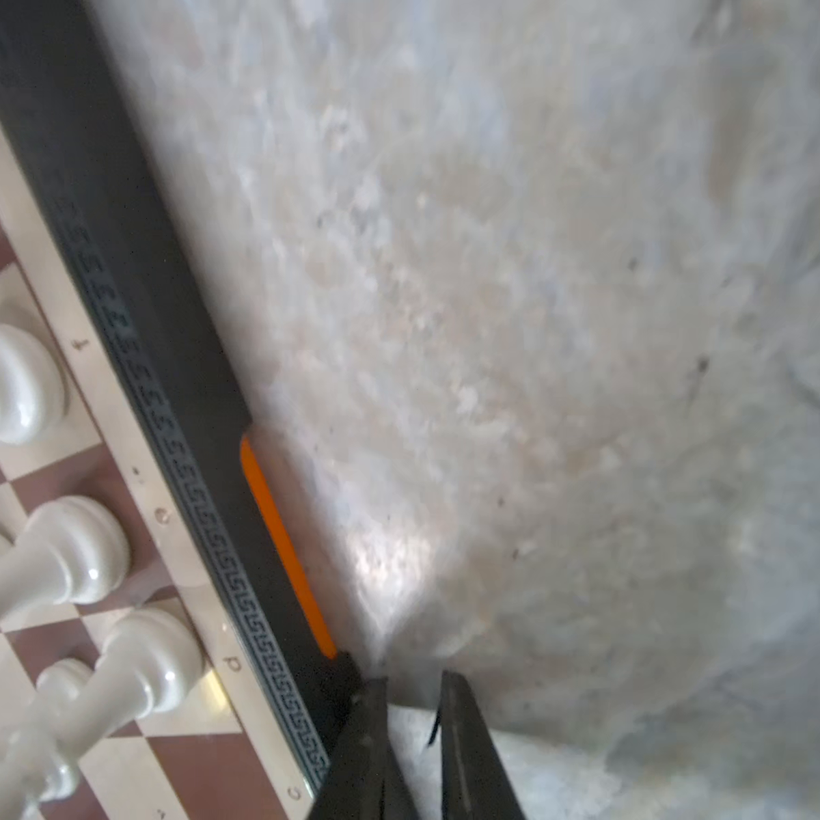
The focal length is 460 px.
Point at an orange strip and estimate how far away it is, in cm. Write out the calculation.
Position in the image: (288, 547)
Opposite edges: (241, 442), (331, 659)
Apparent span = √((331 - 241)² + (659 - 442)²) = 235 px
Real span ≈ 4.5 cm
Depth = focal length · real span / apparent span = 460 · 4.5 / 235 = 8.8 cm
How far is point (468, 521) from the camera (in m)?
0.080
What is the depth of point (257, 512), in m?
0.088
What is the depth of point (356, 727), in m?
0.076
